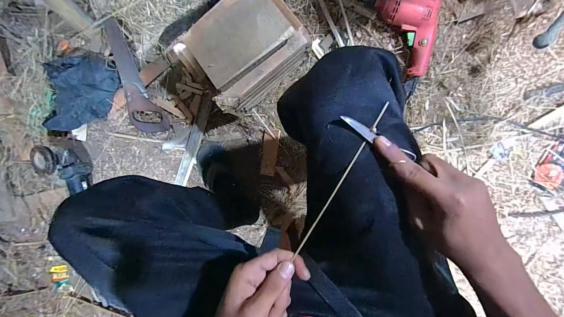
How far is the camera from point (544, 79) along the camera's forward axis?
2.177ft

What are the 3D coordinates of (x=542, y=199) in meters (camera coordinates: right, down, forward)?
(0.705, 0.112, 0.694)

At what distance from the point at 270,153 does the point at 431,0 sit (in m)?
0.554

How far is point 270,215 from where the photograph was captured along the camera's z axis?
0.807 m

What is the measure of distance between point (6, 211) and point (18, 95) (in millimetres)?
417

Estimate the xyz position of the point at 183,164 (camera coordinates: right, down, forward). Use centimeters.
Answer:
(-31.5, 2.0, 81.3)

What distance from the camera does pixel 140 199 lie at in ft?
1.373

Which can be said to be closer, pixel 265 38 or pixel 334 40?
pixel 265 38

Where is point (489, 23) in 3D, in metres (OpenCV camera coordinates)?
(0.525, -0.343, 0.652)

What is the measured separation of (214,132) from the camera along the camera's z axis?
790 millimetres

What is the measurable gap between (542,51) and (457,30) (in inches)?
8.81

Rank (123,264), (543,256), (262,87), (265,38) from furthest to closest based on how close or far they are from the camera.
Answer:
(543,256), (262,87), (265,38), (123,264)

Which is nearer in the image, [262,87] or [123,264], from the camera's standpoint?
[123,264]

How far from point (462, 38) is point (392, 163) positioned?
24.86 inches

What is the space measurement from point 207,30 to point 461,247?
570 mm

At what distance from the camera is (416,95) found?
69.0 cm

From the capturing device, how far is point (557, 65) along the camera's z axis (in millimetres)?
659

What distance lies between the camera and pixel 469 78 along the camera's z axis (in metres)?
0.679

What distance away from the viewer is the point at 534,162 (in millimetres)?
690

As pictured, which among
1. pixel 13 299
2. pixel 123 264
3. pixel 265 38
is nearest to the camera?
pixel 123 264

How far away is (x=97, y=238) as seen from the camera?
343 millimetres

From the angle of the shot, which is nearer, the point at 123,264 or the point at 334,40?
the point at 123,264

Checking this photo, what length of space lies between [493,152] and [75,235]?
937mm
